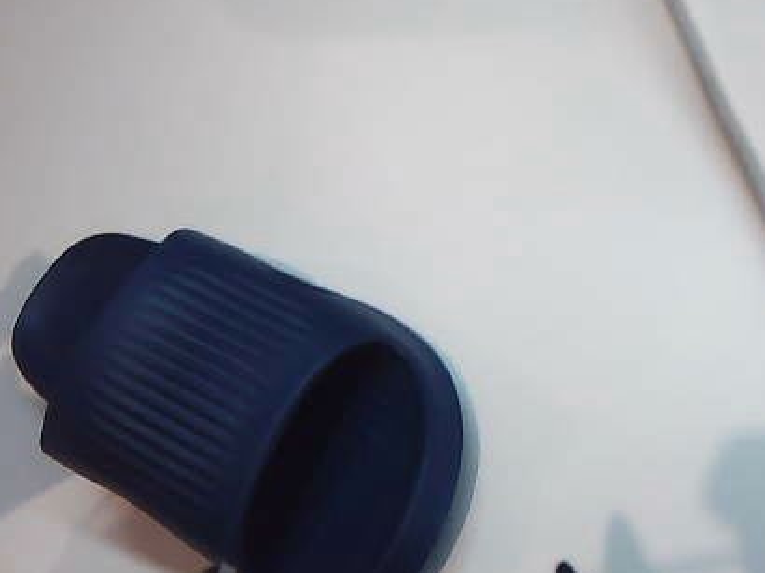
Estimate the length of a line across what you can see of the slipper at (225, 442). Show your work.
Actual span ≈ 10.0 cm
Endpoints: (168, 527), (328, 292)
Apparent span = √((328 - 168)² + (527 - 292)²) = 284 px
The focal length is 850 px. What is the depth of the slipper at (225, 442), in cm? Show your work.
Depth = focal length × actual span / apparent span = 850 × 10.0 / 284 = 29.9 cm
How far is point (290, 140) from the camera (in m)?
0.445
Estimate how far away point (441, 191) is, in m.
0.378
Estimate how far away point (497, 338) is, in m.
0.327
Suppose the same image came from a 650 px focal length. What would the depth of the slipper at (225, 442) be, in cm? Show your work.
Depth = focal length × actual span / apparent span = 650 × 10.0 / 284 = 22.9 cm
